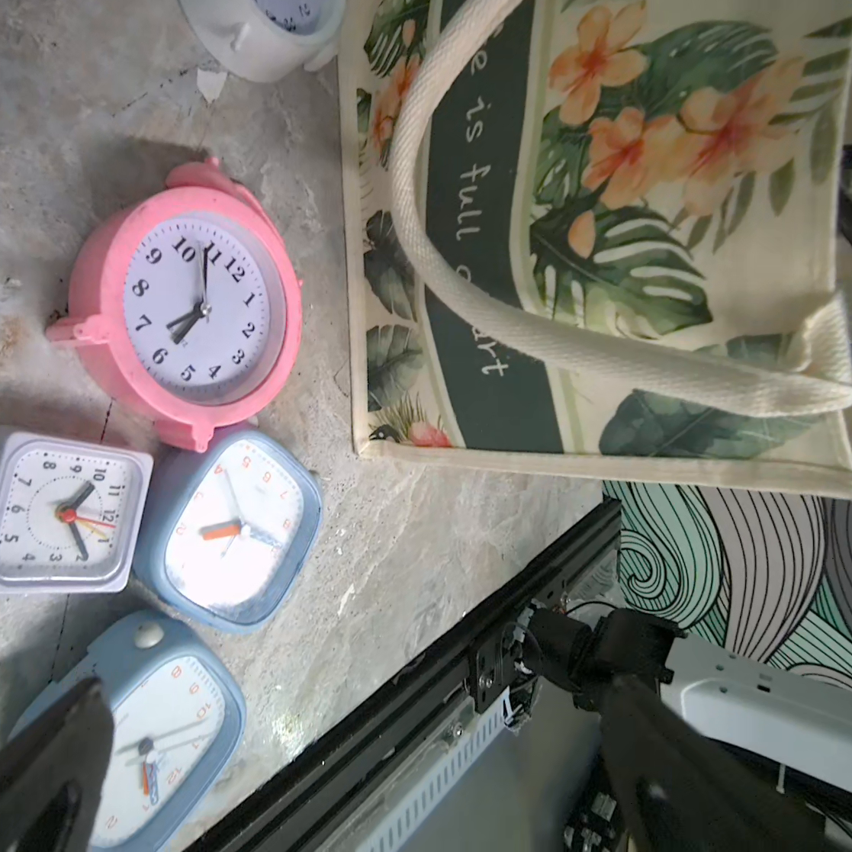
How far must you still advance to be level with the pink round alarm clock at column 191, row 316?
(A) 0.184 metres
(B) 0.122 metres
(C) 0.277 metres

(A) 0.184 metres

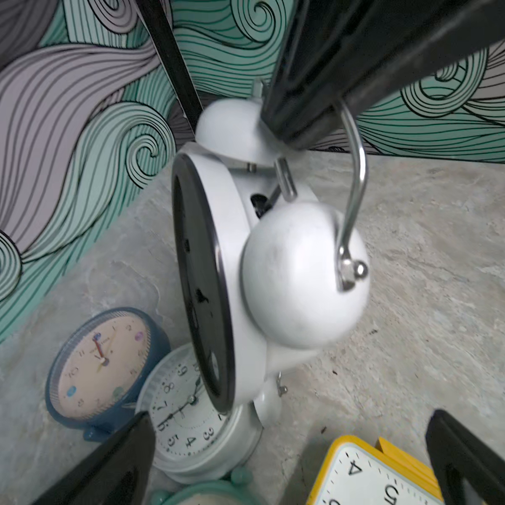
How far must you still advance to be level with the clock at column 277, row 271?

0.019 metres

